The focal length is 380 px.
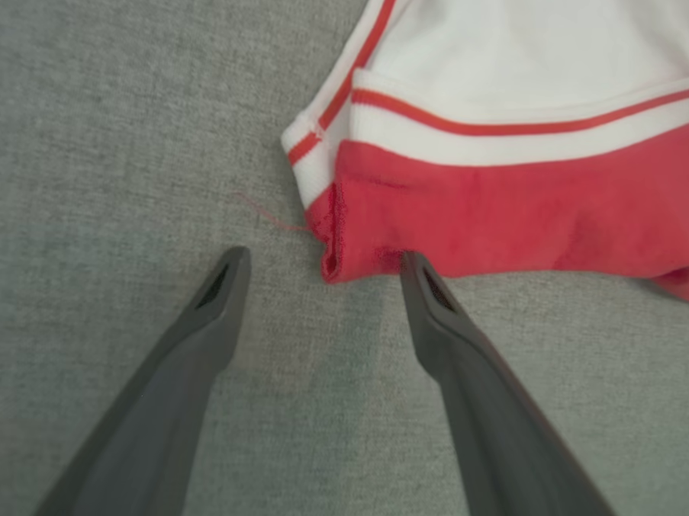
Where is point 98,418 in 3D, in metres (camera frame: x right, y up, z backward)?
(-0.059, -0.039, -0.084)

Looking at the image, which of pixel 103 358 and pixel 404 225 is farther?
pixel 404 225

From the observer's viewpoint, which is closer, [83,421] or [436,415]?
[83,421]

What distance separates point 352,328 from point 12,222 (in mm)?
87

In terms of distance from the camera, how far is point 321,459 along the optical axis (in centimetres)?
11.0

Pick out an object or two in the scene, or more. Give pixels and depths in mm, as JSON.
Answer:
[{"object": "garment", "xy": [547, 216], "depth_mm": 124}]

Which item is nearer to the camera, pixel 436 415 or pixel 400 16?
pixel 400 16

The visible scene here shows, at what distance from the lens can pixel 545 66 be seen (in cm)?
11.7

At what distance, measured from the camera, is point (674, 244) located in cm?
13.7

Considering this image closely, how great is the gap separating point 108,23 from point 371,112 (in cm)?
6.5

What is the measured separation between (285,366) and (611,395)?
13.9 cm

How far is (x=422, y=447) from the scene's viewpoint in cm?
12.4

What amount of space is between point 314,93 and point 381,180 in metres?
0.033

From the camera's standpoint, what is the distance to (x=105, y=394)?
0.276 feet

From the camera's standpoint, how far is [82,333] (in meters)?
0.081

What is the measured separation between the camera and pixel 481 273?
0.404 feet

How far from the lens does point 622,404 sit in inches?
6.44

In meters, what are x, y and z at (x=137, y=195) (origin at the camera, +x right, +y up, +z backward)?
(-0.049, 0.015, -0.083)
